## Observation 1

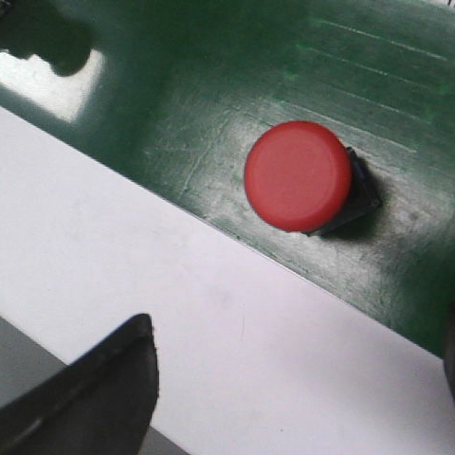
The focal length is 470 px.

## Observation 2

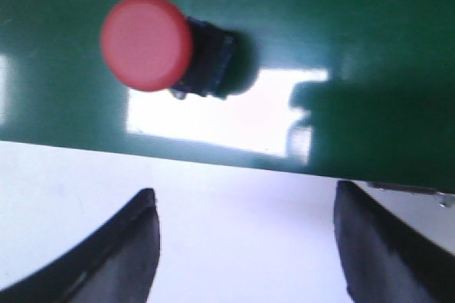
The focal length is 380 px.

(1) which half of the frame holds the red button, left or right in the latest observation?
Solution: Left
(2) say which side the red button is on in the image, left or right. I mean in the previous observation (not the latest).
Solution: Right
